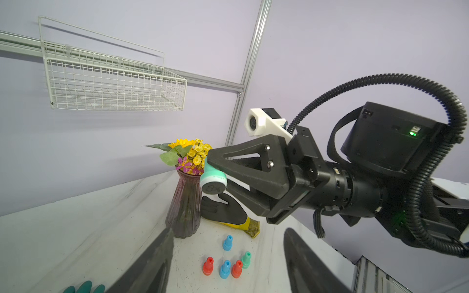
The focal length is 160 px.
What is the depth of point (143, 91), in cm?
51.3
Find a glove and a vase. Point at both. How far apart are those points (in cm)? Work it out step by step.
Glove: at (230, 215), depth: about 58.6 cm
Vase: at (183, 217), depth: about 45.6 cm
Difference in the image plane: about 13.8 cm
Depth difference = 58.6 - 45.6 = 13.0 cm
Distance = sqrt(difference in the image plane^2 + depth difference^2) = sqrt(13.8^2 + 13.0^2) = 19.0 cm
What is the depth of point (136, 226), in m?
0.476
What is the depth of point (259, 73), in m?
0.804
